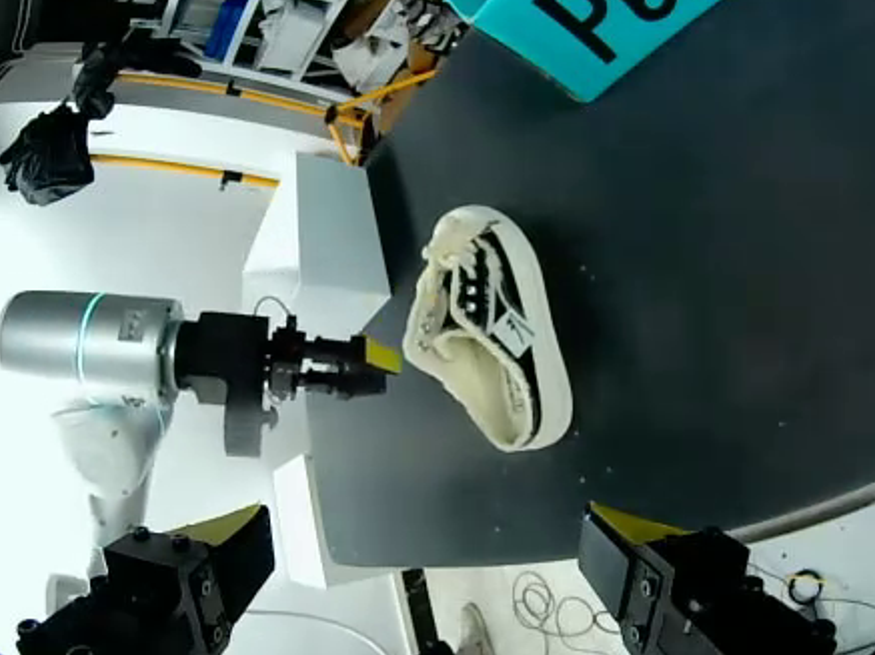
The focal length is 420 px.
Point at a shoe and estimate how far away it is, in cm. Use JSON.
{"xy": [493, 341], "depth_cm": 33.6}
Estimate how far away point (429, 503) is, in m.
0.52
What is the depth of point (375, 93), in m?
1.87
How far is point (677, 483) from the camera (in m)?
0.27
